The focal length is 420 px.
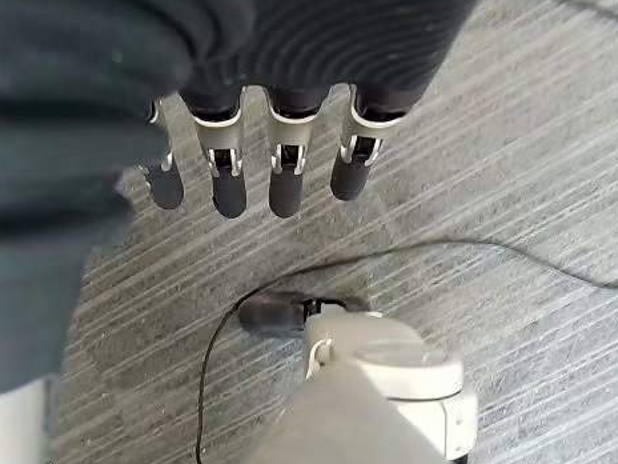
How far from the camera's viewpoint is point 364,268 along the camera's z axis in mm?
624

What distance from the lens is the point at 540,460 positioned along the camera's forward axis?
0.598 meters

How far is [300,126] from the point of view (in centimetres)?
15.5

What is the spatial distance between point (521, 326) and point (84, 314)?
2.085ft

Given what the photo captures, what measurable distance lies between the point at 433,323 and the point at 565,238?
21.0 cm

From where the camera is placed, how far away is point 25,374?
58 millimetres

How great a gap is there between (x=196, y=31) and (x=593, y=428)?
729 mm

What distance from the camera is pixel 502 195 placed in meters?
0.637

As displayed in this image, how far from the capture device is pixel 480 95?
2.136 ft

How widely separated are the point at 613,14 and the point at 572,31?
0.058 metres

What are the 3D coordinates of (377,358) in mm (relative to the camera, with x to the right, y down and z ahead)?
(51, 96, 322)

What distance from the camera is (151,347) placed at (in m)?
0.604

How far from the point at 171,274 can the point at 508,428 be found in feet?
1.718

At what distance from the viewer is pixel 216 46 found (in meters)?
0.077

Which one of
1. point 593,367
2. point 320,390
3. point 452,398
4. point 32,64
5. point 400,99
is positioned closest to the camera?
point 32,64

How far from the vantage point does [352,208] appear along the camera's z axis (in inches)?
24.90

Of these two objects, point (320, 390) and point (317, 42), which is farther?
point (320, 390)

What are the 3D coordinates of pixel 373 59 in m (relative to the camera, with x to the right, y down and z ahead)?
(0.013, -0.035, 0.093)

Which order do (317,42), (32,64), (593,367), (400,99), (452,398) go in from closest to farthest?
(32,64), (317,42), (400,99), (452,398), (593,367)

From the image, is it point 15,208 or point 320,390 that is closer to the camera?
point 15,208

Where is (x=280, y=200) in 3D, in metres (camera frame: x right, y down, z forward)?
(-0.014, -0.015, 0.207)

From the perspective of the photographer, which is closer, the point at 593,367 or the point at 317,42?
the point at 317,42

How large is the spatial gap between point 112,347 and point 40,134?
0.645 m
